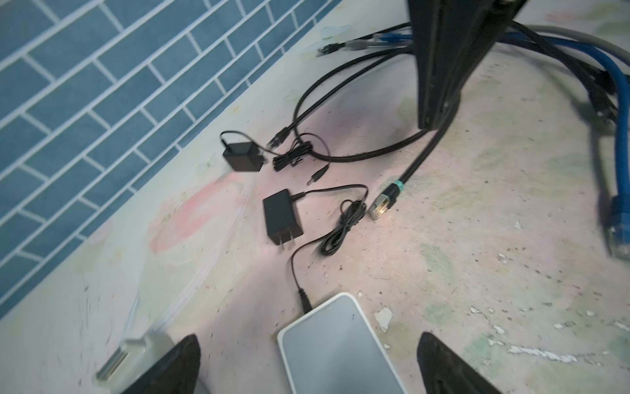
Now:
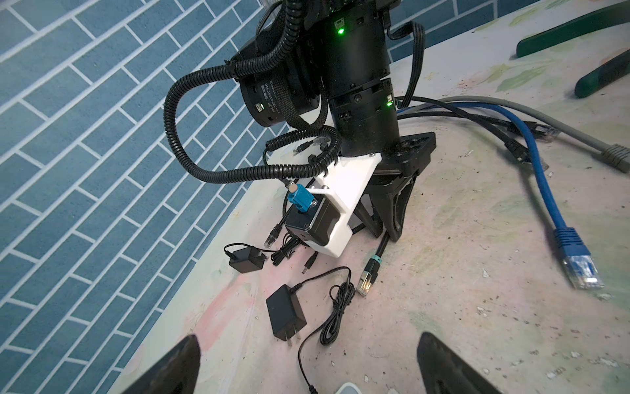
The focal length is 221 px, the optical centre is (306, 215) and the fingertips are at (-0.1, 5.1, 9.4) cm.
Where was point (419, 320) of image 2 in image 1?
[431, 254]
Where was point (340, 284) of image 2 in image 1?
[353, 200]
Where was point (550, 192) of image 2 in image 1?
[626, 156]
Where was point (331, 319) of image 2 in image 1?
[336, 233]
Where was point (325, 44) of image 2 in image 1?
out of view
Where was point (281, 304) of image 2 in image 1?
[280, 207]
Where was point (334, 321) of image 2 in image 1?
[339, 235]
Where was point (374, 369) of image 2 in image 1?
[370, 287]
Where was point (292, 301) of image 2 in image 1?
[292, 207]
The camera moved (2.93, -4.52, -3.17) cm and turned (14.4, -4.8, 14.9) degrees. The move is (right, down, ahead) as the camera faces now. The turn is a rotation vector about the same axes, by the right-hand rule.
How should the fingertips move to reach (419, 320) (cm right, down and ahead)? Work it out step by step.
In image 1: (431, 254)
Lens distortion: small
Corrected for the turn = (431, 254) rotated by (-14.4, 4.8, -14.9) degrees = (480, 277)
Disparity in x = 480 - 419 = 61 px
Pixels from centre = 480 - 306 = 174 px
Depth = (focal length * move right - pixels from centre * move ahead) / disparity = (221 * 2.93 - 174 * (-3.17)) / 61 = (647.53 - (-551.58)) / 61 = 1199.11 / 61 = 19.7 cm
Right of the camera ≈ 10.1 cm
Down from the camera ≈ 8.8 cm
Offset = (right, down, depth) - fingertips = (10.1, 8.8, 19.7) - (-0.1, 5.1, 9.4) = (10.2, 3.7, 10.3) cm
Would the fingertips close on that exact spot? no
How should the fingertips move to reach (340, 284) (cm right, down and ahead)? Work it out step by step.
In image 1: (353, 200)
Lens distortion: small, but non-square pixels can throw off triangulation
Depth by eye ≈ 27.5 cm
Right of the camera ≈ 4.2 cm
Down from the camera ≈ 8.0 cm
Offset = (right, down, depth) - fingertips = (4.2, 8.0, 27.5) - (-0.1, 5.1, 9.4) = (4.3, 2.9, 18.1) cm
Would the fingertips close on that exact spot? no
